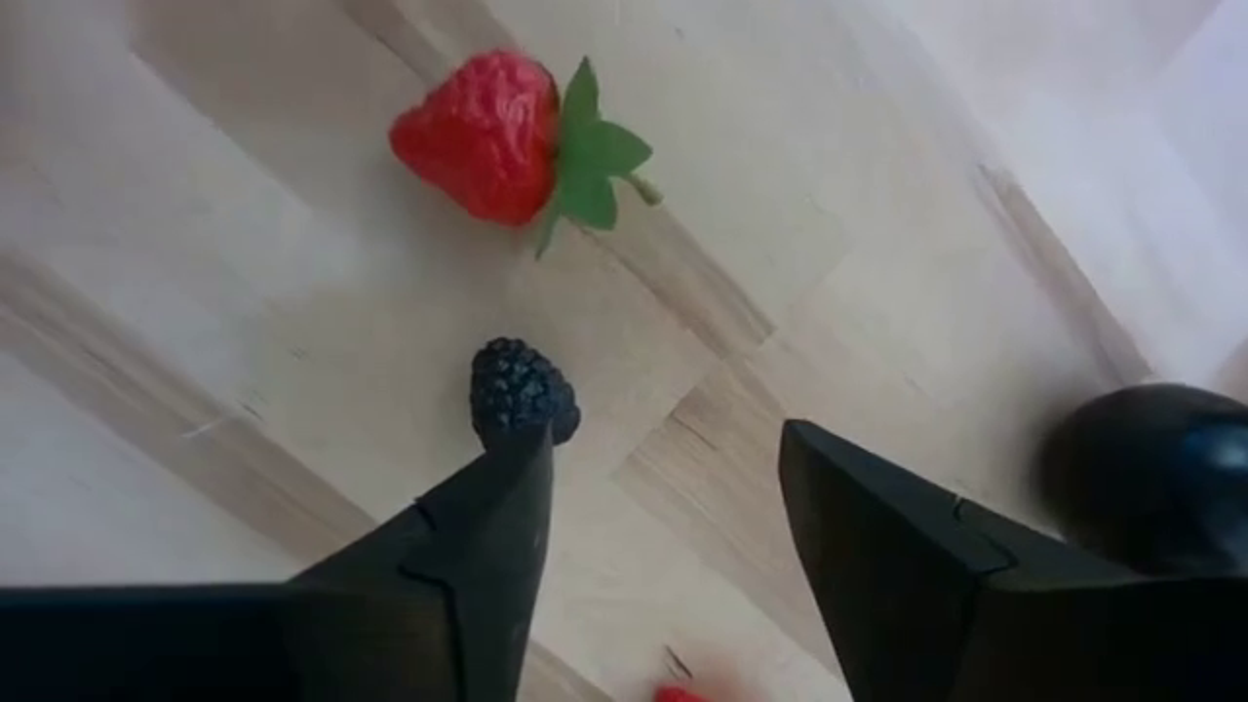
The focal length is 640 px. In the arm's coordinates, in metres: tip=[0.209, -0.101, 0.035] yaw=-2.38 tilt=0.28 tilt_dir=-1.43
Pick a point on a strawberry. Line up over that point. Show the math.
Strawberry: at (517, 153)
Going straight down, the gripper lands at: (630, 396)
Error right in the picture: about -0.027 m
Error up in the picture: about 0.052 m
Picture right, in the arm's axes = (cos(yaw), sin(yaw)) = (cos(-2.38), sin(-2.38)) = (-0.724, -0.690)
Picture up, in the arm's axes = (-sin(yaw), cos(yaw)) = (0.690, -0.724)
Move = error right * picture right + error up * picture up = -0.027 * (-0.724, -0.690) + 0.052 * (0.690, -0.724) = (0.055, -0.019) m
Target = tip + move = (0.209, -0.101) + (0.055, -0.019) = (0.264, -0.120) m
Length of the move = sqrt(0.055^2 + (-0.019)^2) = 0.058 m
Lined up already (within 0.02 m)? 0.058 >= 0.02, so no
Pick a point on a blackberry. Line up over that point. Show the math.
Blackberry: at (521, 396)
Going straight down, the gripper lands at: (630, 396)
Error right in the picture: about -0.027 m
Error up in the picture: about 0.005 m
Picture right, in the arm's axes = (cos(yaw), sin(yaw)) = (cos(-2.38), sin(-2.38)) = (-0.724, -0.690)
Picture up, in the arm's axes = (-sin(yaw), cos(yaw)) = (0.690, -0.724)
Move = error right * picture right + error up * picture up = -0.027 * (-0.724, -0.690) + 0.005 * (0.690, -0.724) = (0.023, 0.015) m
Target = tip + move = (0.209, -0.101) + (0.023, 0.015) = (0.232, -0.086) m
Length of the move = sqrt(0.023^2 + 0.015^2) = 0.027 m
Lined up already (within 0.02 m)? 0.027 >= 0.02, so no
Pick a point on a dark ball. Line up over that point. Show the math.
Dark ball: at (1145, 455)
Going straight down, the gripper lands at: (630, 396)
Error right in the picture: about 0.129 m
Error up in the picture: about -0.015 m
Picture right, in the arm's axes = (cos(yaw), sin(yaw)) = (cos(-2.38), sin(-2.38)) = (-0.724, -0.690)
Picture up, in the arm's axes = (-sin(yaw), cos(yaw)) = (0.690, -0.724)
Move = error right * picture right + error up * picture up = 0.129 * (-0.724, -0.690) + (-0.015) * (0.690, -0.724) = (-0.104, -0.078) m
Target = tip + move = (0.209, -0.101) + (-0.104, -0.078) = (0.105, -0.179) m
Length of the move = sqrt((-0.104)^2 + (-0.078)^2) = 0.130 m
Lined up already (within 0.02 m)? 0.130 >= 0.02, so no
